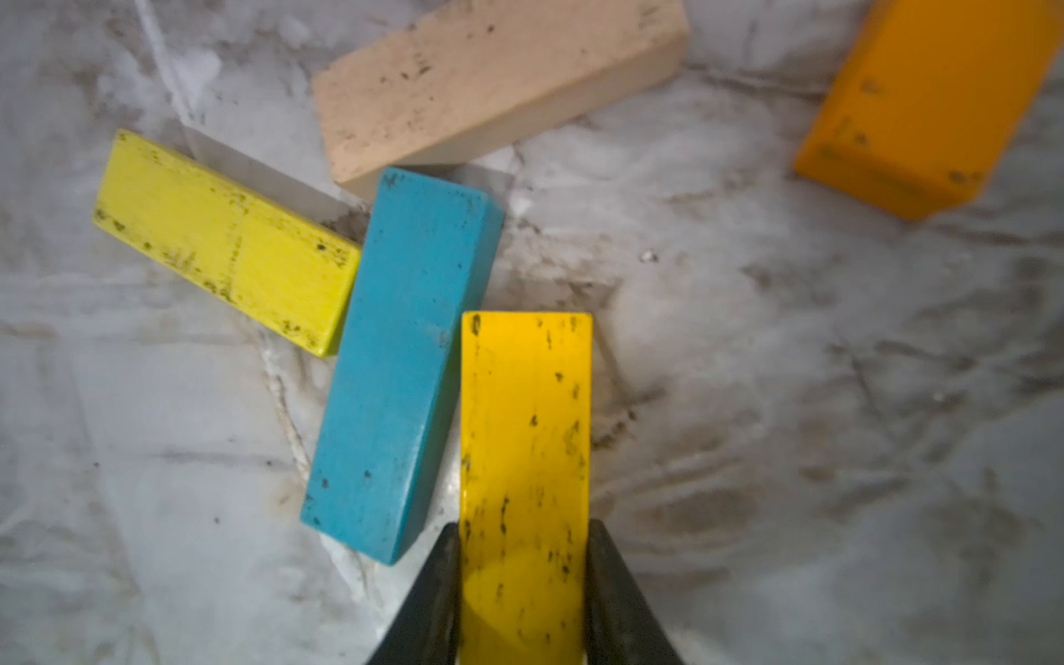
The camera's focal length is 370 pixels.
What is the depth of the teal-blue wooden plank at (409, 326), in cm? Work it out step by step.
True size ≈ 9.0 cm
Edge pixels: (353, 550), (446, 181)
Size in the image = √((446 − 353)² + (550 − 181)²) = 381 px
Distance from the camera = focal length × true size / size in the image = 370 × 9.0 / 381 = 8.7 cm
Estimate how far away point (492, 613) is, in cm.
8.3
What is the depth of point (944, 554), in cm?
8.2
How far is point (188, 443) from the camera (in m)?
0.12
